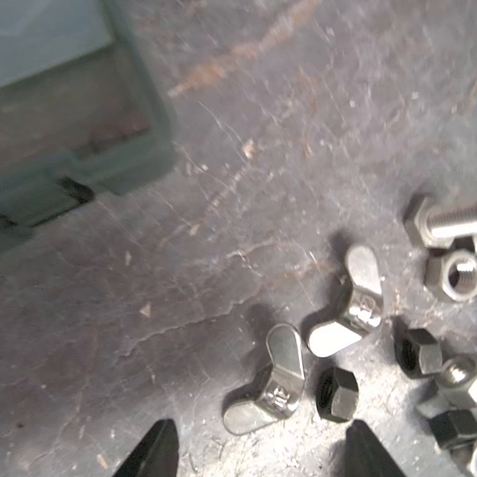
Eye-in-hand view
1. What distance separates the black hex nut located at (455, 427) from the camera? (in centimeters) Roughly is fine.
about 15 cm
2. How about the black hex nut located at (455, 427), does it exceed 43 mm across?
no
